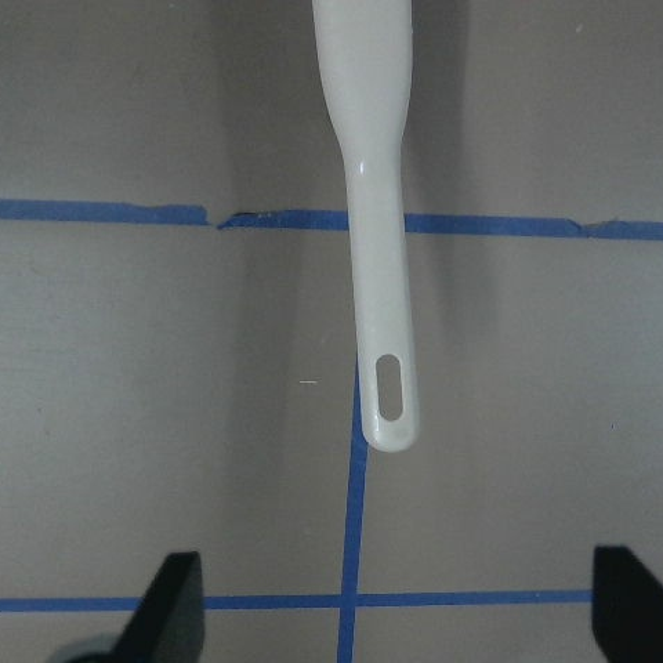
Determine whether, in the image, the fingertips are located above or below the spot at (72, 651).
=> above
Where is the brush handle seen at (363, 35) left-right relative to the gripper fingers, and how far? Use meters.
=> left: 0.006 meters
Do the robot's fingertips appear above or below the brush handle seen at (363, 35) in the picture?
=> below
